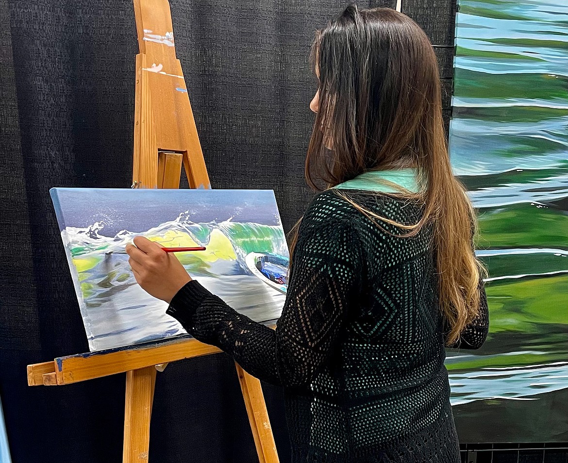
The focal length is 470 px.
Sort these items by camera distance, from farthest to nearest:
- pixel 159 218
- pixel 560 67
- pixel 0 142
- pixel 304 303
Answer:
pixel 560 67
pixel 0 142
pixel 159 218
pixel 304 303

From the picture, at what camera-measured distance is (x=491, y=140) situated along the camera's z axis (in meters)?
1.60

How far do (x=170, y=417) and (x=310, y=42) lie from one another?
1.37 meters

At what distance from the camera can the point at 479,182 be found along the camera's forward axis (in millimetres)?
1614

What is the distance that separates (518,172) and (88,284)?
1.43 meters

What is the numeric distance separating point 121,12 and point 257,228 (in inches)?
31.5

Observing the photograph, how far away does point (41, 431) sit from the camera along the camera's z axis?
1479 millimetres

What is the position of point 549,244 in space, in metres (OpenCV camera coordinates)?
(0.95, 0.05, 1.66)

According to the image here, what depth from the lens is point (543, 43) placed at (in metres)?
1.59

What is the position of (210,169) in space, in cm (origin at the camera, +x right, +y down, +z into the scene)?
(-24, -21, 156)

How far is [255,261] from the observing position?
1.17 metres

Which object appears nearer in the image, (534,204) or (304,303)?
(304,303)

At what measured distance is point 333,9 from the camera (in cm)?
159

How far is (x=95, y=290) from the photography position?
3.10 ft

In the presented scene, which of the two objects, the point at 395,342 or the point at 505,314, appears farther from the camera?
the point at 505,314

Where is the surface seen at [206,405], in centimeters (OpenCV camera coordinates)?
(-27, 61, 164)

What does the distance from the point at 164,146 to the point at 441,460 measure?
858 mm

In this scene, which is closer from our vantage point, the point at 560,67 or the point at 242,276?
the point at 242,276

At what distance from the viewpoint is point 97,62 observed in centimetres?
141

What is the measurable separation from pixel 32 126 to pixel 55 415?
2.95ft

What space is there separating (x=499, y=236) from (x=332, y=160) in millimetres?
1105

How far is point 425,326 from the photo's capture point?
76 centimetres

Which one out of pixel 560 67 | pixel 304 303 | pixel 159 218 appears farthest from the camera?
pixel 560 67
